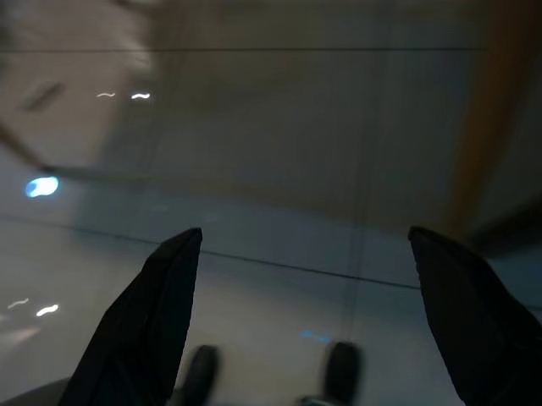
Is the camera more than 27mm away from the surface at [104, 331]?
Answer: Yes
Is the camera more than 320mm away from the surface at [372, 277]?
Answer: Yes
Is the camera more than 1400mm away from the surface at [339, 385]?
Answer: No
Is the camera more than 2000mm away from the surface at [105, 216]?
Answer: No
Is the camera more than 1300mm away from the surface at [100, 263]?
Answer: No
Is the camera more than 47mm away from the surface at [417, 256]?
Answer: Yes
